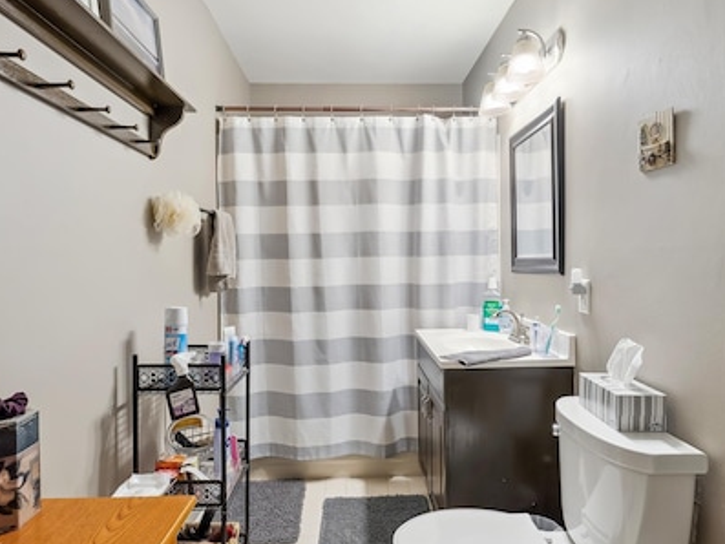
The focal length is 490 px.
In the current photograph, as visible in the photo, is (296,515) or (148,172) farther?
(296,515)

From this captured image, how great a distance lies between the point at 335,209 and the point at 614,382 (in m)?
1.70

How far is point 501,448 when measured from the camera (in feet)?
5.93

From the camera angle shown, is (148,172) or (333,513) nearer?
(148,172)

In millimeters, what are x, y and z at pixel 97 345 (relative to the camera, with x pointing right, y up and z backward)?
(-715, -199, -1352)

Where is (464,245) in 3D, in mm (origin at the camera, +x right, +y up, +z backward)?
(558, 146, -2671)

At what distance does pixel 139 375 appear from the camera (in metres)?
1.53

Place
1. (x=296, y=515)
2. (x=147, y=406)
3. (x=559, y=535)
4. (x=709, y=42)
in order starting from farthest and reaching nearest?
(x=296, y=515)
(x=147, y=406)
(x=559, y=535)
(x=709, y=42)

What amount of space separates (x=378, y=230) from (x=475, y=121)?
797 mm

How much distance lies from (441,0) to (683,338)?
73.8 inches

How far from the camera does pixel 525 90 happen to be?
2.15 meters

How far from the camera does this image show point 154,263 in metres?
1.73

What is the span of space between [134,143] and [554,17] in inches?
62.2

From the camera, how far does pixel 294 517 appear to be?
235cm

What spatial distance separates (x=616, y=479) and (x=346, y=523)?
151 centimetres

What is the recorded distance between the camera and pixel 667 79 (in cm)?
118

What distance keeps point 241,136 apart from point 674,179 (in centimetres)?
202

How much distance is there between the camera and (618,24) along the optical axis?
1.41 meters

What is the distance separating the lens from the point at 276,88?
10.9ft

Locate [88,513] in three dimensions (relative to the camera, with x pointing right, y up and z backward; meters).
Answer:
(-0.50, -0.44, -0.92)

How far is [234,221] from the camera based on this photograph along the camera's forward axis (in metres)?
2.59

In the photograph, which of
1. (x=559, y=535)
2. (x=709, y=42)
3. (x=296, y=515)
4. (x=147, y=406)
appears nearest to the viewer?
(x=709, y=42)

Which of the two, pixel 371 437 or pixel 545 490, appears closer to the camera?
pixel 545 490
